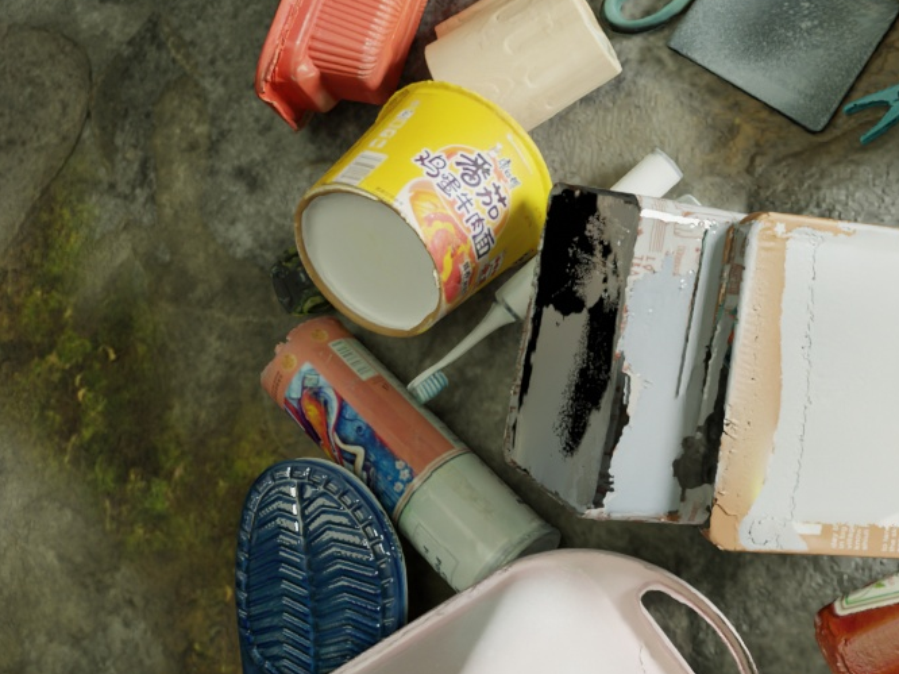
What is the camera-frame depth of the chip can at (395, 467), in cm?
78.9
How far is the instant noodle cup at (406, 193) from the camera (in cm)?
76.5
